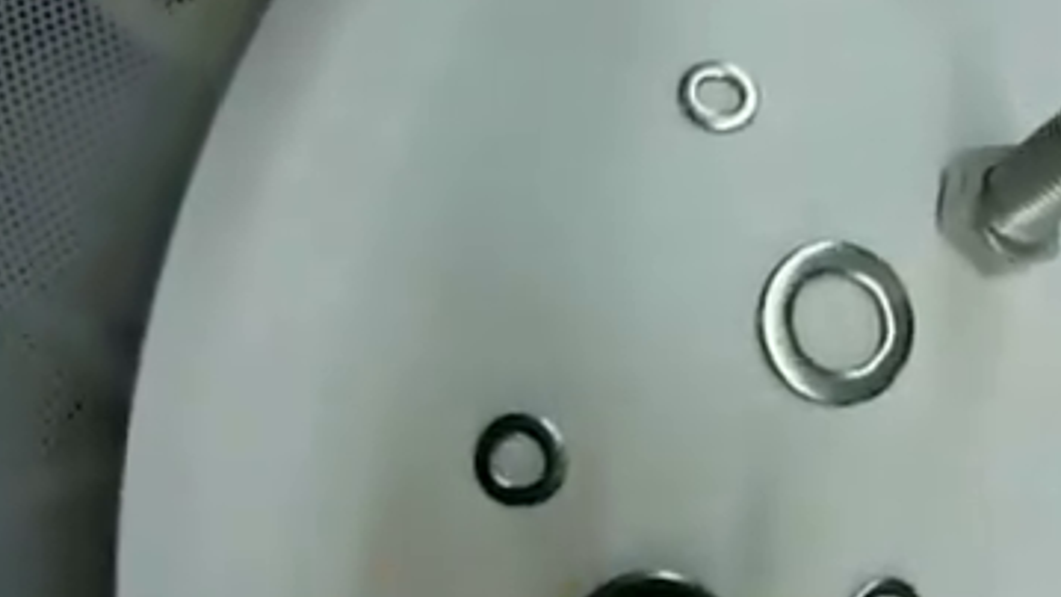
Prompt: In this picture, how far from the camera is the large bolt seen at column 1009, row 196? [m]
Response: Maybe 0.111 m.

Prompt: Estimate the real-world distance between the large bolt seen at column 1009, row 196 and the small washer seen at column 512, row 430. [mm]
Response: approx 117 mm

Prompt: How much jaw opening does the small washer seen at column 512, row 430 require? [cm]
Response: Best guess: 1.9 cm.

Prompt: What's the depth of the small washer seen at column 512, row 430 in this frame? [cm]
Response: 12.8 cm, roughly.

